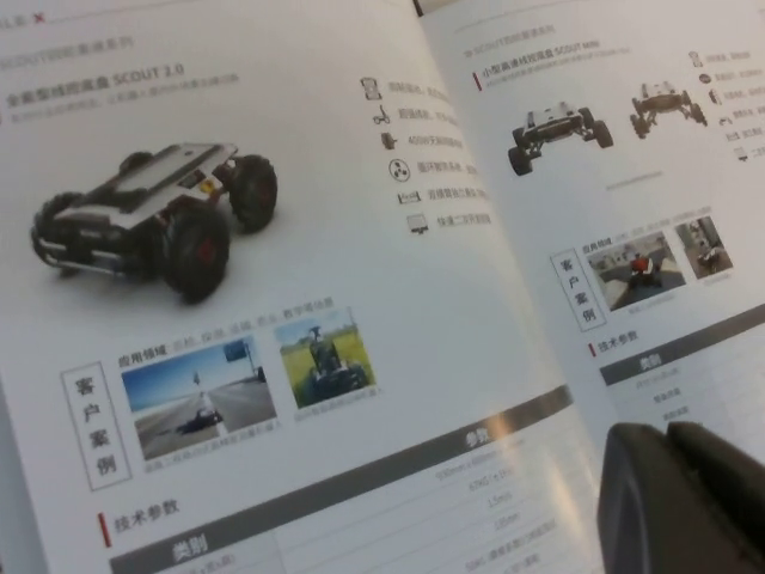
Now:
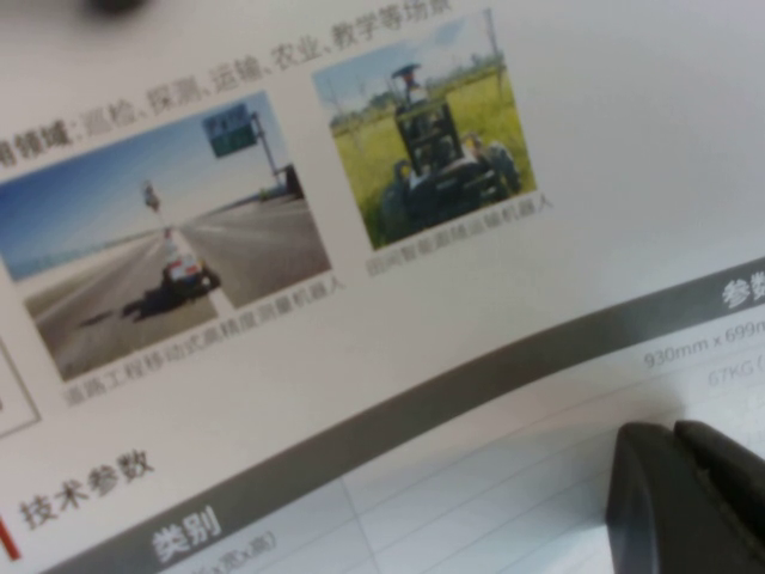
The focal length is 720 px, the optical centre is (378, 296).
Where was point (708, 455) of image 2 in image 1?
on the gripper
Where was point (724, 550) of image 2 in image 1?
on the gripper
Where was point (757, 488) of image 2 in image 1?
on the gripper
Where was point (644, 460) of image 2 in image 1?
on the gripper
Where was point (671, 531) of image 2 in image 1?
on the gripper
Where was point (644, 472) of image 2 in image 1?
on the gripper
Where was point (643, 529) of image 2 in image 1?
on the gripper
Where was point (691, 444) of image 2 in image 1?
on the gripper
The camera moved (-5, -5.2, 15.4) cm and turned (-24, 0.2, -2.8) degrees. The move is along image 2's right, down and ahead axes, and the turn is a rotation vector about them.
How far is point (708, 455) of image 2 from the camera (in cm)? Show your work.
Match in image 1: it moves with the camera, so can't triangulate
Estimated depth ≈ 9.8 cm
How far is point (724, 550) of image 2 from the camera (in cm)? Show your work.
Match in image 1: it moves with the camera, so can't triangulate
Estimated depth ≈ 7.8 cm
